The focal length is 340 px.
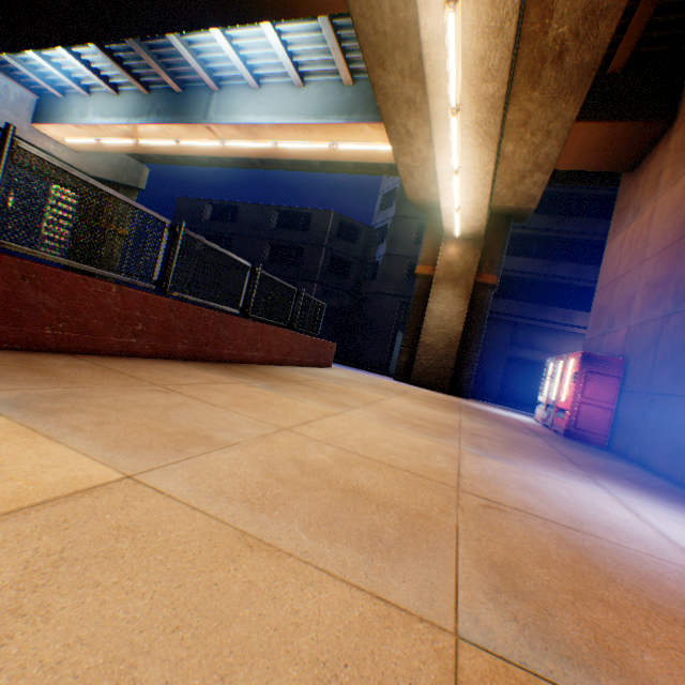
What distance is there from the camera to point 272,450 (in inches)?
94.9

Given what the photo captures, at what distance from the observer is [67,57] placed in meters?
12.6

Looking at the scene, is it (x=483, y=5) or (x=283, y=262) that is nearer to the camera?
(x=483, y=5)

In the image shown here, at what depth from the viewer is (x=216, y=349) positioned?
6.45 meters

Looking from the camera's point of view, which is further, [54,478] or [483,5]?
[483,5]

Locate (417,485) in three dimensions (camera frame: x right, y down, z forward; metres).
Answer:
(0.53, 1.00, 2.39)

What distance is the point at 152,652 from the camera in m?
0.82

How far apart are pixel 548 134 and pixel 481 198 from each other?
2.48 m

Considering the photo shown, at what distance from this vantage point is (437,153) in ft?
28.6

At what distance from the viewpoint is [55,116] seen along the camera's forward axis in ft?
51.1

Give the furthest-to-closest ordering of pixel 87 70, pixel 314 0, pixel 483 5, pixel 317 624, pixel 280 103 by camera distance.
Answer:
1. pixel 87 70
2. pixel 280 103
3. pixel 314 0
4. pixel 483 5
5. pixel 317 624

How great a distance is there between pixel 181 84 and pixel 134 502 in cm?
1653

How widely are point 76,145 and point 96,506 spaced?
2276cm

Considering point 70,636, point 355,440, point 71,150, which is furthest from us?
point 71,150

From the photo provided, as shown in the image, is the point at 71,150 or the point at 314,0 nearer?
the point at 314,0

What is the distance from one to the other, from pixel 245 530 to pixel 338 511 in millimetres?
523

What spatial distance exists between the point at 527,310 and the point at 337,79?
717 inches

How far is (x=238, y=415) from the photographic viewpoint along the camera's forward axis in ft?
10.1

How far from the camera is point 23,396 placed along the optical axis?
7.54 ft

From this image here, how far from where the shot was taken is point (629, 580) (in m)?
1.74

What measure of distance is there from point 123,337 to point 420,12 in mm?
6628

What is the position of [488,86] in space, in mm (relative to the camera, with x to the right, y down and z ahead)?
(2724, -4780, 6387)

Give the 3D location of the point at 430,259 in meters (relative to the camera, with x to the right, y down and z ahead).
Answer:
(3.65, -3.43, 14.16)
